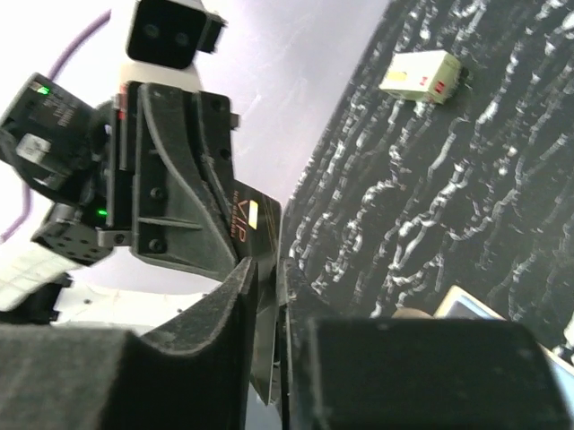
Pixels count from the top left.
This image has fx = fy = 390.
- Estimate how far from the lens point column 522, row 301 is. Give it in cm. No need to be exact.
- Estimated at 32 centimeters.
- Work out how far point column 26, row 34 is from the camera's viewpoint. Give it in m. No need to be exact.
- Maybe 0.63 meters.
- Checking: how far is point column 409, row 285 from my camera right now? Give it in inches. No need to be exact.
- 17 inches or so.
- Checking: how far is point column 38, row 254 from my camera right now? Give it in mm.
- Depth: 362 millimeters.
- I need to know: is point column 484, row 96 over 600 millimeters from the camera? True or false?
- false
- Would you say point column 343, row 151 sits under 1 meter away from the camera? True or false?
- true
